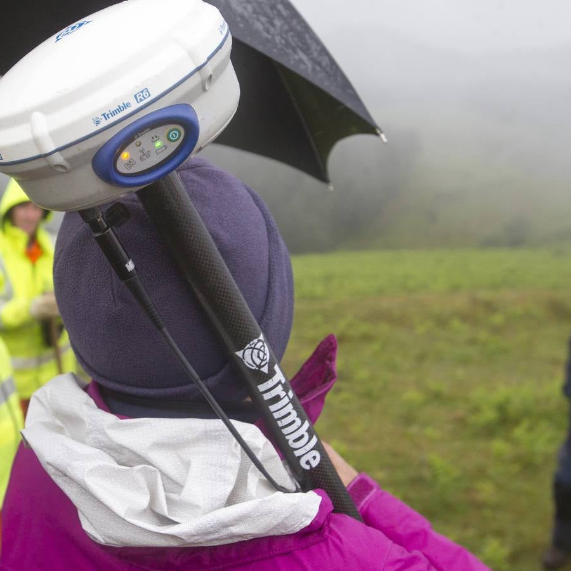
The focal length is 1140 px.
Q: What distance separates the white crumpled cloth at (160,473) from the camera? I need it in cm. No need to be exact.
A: The camera is 98cm from the white crumpled cloth at (160,473).
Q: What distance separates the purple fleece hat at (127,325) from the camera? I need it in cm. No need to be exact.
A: The camera is 102cm from the purple fleece hat at (127,325).
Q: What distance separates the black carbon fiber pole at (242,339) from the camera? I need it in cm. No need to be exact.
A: The camera is 100cm from the black carbon fiber pole at (242,339).
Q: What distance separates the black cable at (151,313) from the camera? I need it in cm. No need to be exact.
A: The camera is 98cm from the black cable at (151,313).
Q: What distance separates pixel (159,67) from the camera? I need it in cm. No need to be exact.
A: The camera is 88cm from pixel (159,67).
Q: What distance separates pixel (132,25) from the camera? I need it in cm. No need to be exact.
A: The camera is 90cm from pixel (132,25).
